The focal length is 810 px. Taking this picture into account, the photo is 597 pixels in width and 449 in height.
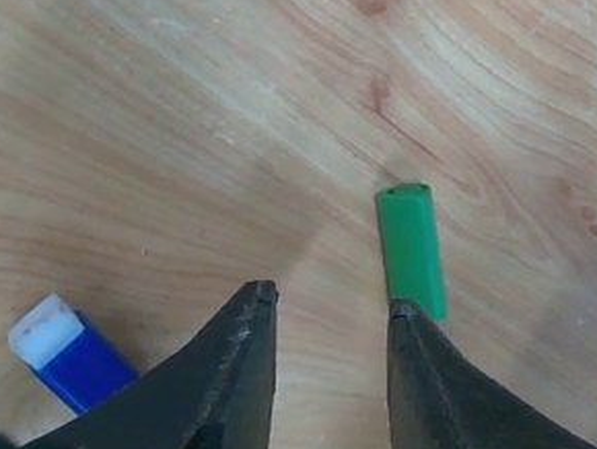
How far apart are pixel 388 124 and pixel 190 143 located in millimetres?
45

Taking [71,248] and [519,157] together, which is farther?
[519,157]

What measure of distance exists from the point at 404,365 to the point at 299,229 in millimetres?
68

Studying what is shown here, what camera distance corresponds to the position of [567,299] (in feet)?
0.690

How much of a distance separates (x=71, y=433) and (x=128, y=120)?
8.3cm

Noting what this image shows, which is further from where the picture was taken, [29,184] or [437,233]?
[437,233]

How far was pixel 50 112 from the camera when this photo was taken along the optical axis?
149 mm

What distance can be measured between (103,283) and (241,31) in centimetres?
5.7

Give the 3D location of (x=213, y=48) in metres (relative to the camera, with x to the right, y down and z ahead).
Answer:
(-0.017, -0.035, 0.159)

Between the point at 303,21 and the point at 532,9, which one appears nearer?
the point at 303,21

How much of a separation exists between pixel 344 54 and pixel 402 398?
0.086m

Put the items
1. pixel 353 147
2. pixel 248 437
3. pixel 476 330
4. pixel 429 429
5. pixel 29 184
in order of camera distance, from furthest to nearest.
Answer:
pixel 476 330
pixel 353 147
pixel 29 184
pixel 248 437
pixel 429 429

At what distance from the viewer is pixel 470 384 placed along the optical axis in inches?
3.94

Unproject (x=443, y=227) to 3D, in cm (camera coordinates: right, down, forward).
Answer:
(3.5, 0.1, 19.0)

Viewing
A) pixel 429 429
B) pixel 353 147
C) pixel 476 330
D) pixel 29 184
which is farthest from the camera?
pixel 476 330

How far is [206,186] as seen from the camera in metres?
0.164

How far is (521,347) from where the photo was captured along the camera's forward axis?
20.7cm

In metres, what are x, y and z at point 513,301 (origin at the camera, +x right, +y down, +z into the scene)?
(0.055, 0.020, 0.203)

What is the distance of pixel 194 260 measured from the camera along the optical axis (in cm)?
16.6

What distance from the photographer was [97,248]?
157 mm

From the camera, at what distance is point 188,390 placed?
98mm

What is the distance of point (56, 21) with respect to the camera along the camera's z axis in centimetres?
14.7

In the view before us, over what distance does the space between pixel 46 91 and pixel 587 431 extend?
16.9 cm
